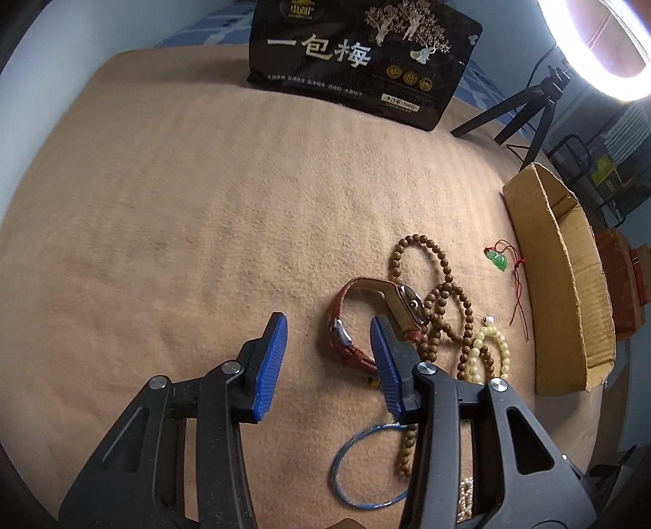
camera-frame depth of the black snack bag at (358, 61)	21cm
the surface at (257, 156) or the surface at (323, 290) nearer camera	The surface at (323, 290)
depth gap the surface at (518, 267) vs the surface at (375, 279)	6cm
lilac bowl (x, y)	No lilac bowl in view
